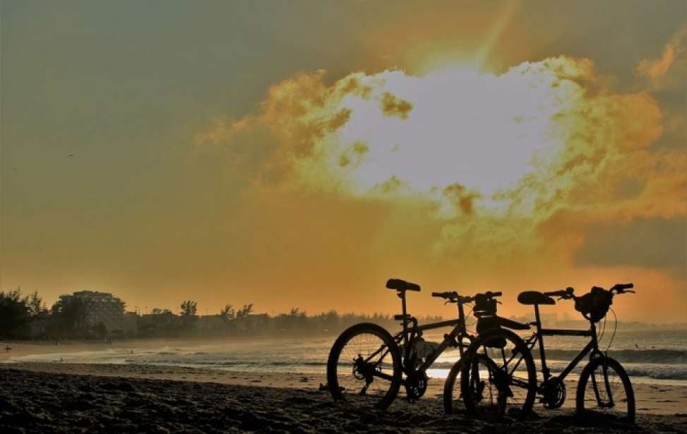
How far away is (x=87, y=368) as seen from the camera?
102ft

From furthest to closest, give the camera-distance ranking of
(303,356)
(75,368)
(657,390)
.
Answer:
(303,356), (75,368), (657,390)

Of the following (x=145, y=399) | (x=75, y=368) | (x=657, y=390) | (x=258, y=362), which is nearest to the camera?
(x=145, y=399)

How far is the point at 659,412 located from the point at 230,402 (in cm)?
927

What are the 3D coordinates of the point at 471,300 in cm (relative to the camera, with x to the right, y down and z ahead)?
(176, 115, 786)

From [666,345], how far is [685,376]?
58.2 metres

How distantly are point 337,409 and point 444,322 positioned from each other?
186cm

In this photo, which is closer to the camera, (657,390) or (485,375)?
(485,375)

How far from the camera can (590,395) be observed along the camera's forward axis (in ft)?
25.7

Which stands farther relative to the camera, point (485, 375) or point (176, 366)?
point (176, 366)

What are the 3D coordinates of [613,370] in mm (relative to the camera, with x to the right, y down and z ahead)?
(3716, 2115, 7828)

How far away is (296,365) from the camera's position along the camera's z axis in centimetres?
3725

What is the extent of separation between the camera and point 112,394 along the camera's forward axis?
26.9 ft

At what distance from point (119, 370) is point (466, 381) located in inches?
1078

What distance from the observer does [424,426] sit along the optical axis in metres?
6.43

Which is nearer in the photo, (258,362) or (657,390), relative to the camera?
(657,390)

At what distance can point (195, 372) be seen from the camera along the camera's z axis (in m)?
27.5

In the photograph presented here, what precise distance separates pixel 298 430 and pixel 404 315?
272 cm

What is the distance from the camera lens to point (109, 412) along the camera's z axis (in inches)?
241

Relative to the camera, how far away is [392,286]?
7.91 m

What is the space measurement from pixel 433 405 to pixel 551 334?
83.5 inches

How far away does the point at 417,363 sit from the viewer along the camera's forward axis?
25.4 ft

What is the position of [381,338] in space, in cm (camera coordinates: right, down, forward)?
(51, 163, 766)
